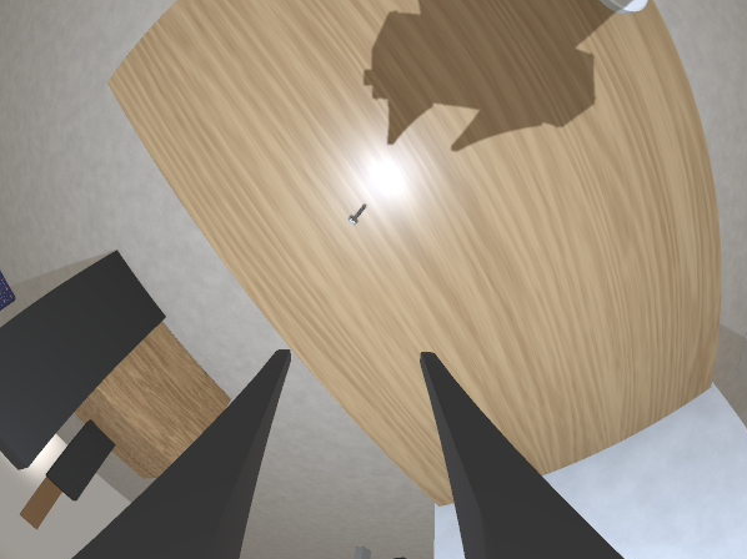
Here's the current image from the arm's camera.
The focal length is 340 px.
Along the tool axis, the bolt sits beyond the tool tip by 30 cm.
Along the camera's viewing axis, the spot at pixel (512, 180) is 36 cm out.
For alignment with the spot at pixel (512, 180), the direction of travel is right.
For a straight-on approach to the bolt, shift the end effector 0 cm left and 1 cm up.
